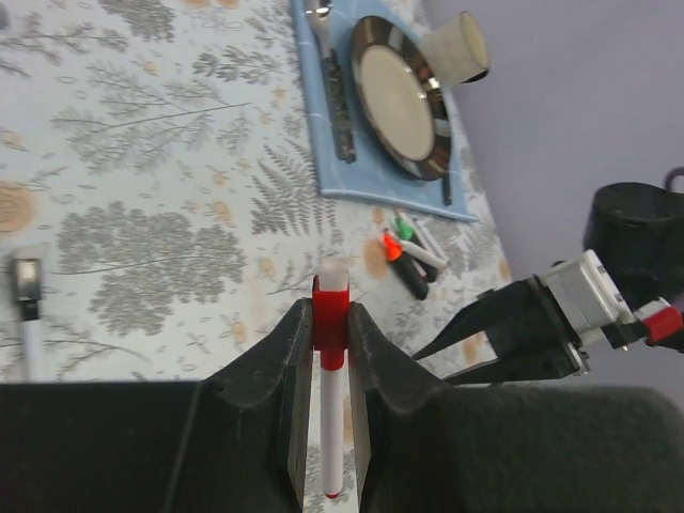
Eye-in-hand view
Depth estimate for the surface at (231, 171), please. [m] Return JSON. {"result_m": 0.349}
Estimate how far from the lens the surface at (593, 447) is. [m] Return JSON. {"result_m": 0.031}
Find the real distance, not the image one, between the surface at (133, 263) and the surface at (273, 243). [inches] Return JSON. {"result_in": 4.8}
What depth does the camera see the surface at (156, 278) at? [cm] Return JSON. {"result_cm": 28.3}
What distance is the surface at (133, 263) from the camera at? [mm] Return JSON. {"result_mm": 274}
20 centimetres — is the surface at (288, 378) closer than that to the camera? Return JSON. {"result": true}
